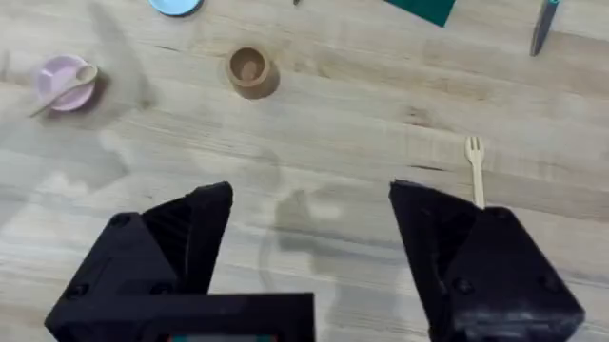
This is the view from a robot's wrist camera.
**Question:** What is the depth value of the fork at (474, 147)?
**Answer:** About 19.5 inches.

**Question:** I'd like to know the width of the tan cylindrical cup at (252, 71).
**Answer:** roughly 2.2 inches

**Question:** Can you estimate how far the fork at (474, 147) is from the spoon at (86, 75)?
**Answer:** That's roughly 21.5 inches.

